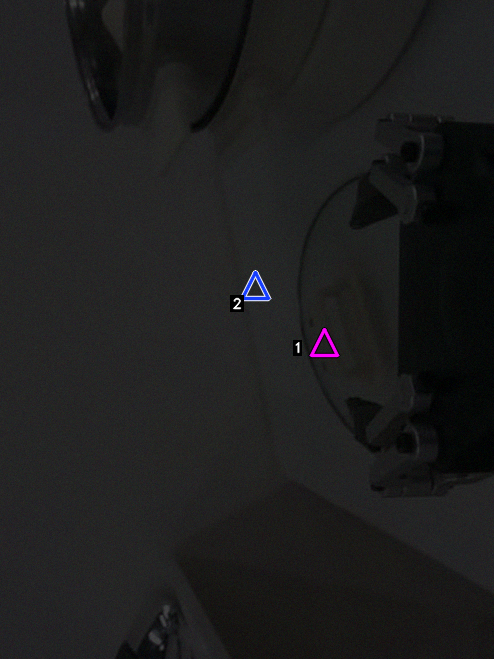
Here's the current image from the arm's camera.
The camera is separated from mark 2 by 64.9 centimetres.
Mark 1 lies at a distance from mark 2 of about 25.8 centimetres.
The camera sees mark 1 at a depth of 41.0 centimetres.
